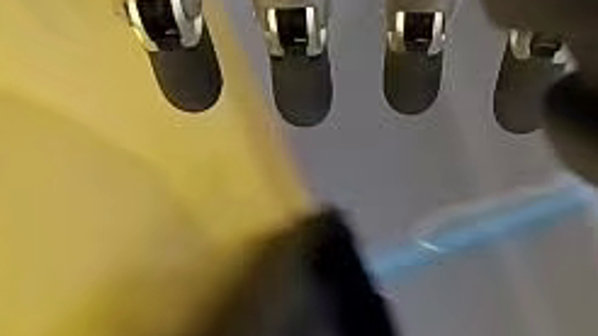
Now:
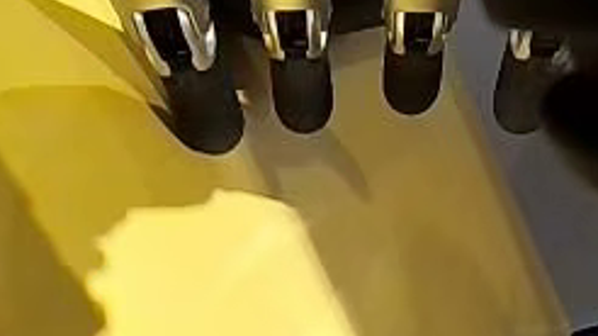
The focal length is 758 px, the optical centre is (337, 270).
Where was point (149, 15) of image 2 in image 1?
on the gripper
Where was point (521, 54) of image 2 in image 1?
on the gripper
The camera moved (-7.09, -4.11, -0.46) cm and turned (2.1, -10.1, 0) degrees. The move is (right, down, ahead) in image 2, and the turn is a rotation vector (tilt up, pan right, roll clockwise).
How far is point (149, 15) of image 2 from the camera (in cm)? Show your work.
In image 1: it moves with the camera, so can't triangulate
Estimated depth ≈ 13.3 cm
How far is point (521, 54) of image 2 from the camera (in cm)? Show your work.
In image 1: it moves with the camera, so can't triangulate
Estimated depth ≈ 15.8 cm
